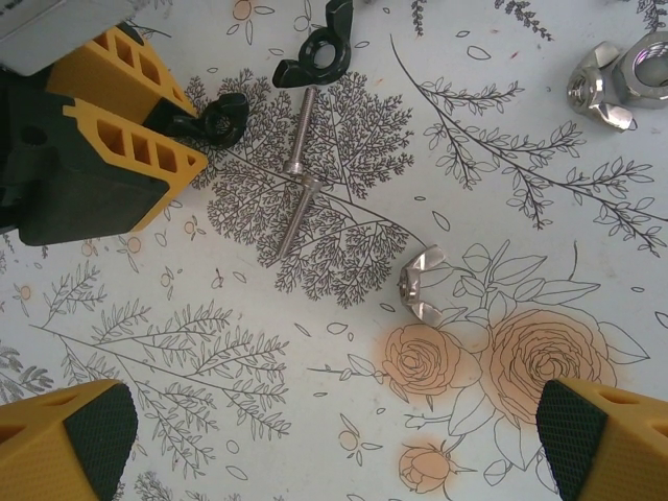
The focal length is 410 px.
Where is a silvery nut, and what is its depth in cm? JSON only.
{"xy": [641, 70], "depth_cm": 12.0}
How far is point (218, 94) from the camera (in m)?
0.184
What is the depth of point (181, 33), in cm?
19.2
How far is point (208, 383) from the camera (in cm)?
18.5
